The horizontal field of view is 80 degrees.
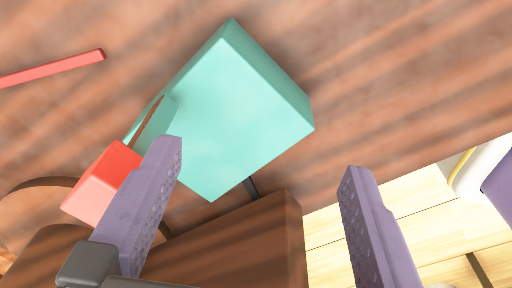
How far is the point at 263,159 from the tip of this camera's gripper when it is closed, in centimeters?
15.6

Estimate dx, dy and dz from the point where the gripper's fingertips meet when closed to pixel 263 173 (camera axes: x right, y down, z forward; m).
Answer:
(0.006, 0.027, 0.246)

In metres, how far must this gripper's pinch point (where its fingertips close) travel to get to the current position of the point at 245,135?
0.142

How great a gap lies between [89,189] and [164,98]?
0.105 metres

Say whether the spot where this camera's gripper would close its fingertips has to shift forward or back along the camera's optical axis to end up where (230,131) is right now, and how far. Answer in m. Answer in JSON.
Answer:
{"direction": "forward", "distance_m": 0.138}

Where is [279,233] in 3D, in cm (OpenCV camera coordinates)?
(2.4, 9.2, 31.2)

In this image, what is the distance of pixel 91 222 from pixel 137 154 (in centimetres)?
4.3

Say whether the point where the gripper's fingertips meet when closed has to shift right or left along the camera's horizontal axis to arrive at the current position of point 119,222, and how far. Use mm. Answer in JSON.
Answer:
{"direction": "left", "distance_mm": 41}

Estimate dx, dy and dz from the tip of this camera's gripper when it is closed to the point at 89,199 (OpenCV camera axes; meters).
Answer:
(-0.086, 0.019, 0.022)

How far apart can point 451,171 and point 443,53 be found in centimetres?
33.5

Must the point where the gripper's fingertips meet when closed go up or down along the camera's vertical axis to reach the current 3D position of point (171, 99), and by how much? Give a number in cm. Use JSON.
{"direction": "up", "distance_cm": 4.6}

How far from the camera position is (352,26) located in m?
0.268

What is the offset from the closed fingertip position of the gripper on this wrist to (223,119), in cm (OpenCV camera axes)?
(-3.1, -3.0, 13.1)

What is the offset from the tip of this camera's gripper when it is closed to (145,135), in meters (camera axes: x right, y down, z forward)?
(-0.074, -0.015, 0.067)

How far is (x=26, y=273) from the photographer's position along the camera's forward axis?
35.3 cm

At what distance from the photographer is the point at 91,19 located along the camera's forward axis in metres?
0.276

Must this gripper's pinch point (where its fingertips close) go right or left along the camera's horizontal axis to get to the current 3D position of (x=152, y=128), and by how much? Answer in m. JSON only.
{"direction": "left", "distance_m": 0.073}

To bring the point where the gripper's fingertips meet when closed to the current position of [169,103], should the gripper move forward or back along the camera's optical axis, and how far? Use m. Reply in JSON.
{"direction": "forward", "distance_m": 0.106}

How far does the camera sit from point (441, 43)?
0.895ft

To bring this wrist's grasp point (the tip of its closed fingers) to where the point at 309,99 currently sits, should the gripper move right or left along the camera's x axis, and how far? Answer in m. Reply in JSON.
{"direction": "right", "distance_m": 0.051}
